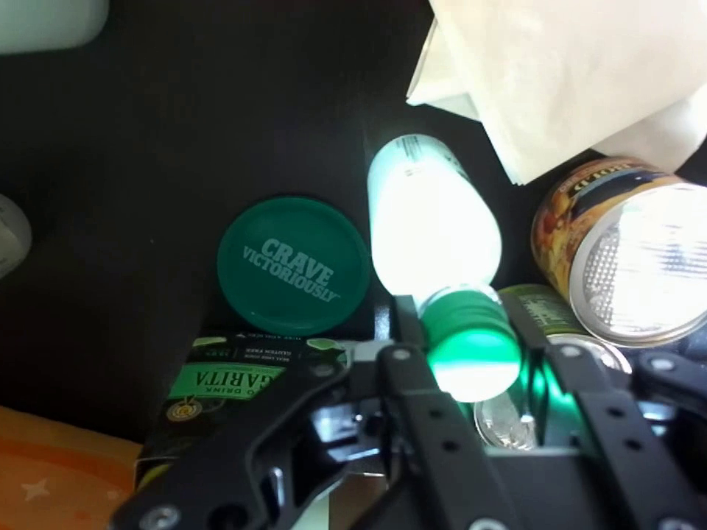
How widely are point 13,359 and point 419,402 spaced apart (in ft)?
1.079

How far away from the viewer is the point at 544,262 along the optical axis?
0.291 metres

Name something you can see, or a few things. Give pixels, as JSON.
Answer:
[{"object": "pale-green glass bottle", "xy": [434, 229]}]

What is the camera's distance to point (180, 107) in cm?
28.0

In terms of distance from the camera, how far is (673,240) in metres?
0.254

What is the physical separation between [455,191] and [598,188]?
0.369 feet

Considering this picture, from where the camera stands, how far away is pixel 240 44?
26.8cm

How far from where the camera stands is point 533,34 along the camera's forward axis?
261mm

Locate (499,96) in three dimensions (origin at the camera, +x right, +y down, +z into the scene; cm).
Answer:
(7.4, -8.5, 27.2)

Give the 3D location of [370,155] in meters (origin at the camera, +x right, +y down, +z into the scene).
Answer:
(0.009, -0.059, 0.292)

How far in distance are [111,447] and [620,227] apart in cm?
32.8

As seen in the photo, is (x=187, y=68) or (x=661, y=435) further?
(x=187, y=68)

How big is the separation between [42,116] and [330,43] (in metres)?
0.152

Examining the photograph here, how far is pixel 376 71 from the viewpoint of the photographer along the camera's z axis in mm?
274

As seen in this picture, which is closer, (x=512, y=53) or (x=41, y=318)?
(x=512, y=53)

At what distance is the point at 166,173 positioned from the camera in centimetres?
29.3

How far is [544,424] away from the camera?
0.130m

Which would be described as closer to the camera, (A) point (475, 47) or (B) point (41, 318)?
(A) point (475, 47)
